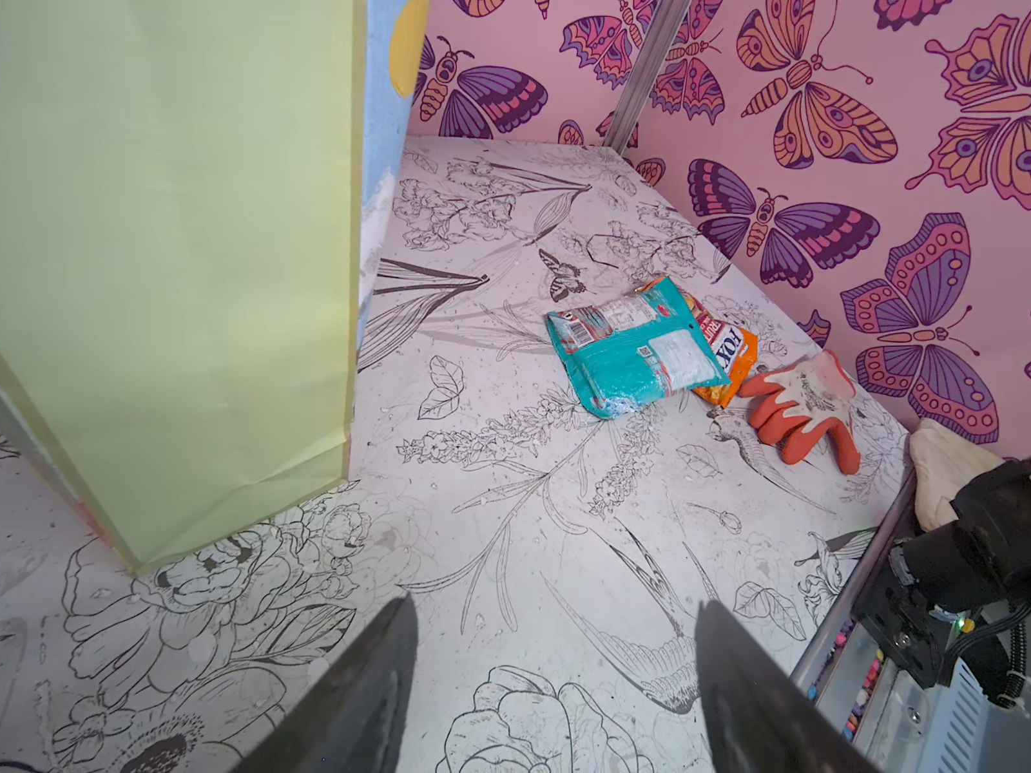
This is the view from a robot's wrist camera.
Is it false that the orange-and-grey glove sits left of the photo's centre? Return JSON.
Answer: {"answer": "yes"}
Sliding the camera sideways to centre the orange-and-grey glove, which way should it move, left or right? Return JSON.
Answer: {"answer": "right"}
